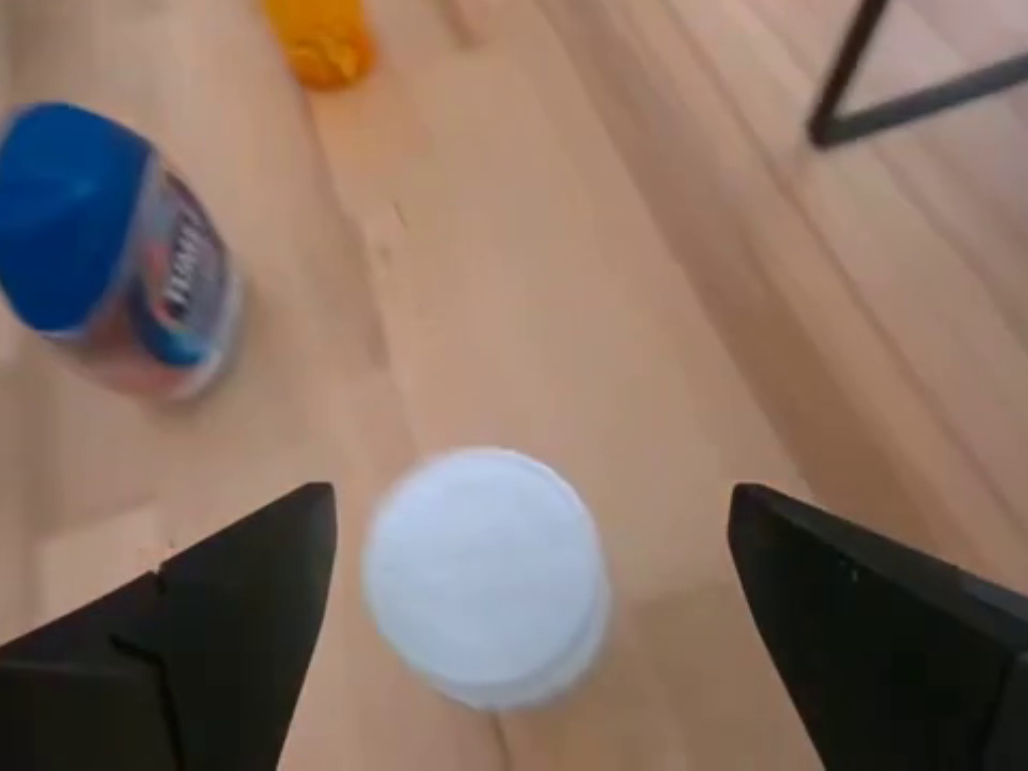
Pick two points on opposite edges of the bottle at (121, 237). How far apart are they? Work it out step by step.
Physical size ≈ 6.2 cm
Edge pixels: (45, 336), (172, 172)
Apparent size = √((172 − 45)² + (336 − 172)²) = 207 px
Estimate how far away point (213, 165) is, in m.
0.301
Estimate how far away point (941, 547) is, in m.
0.205
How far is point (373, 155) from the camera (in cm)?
29.3
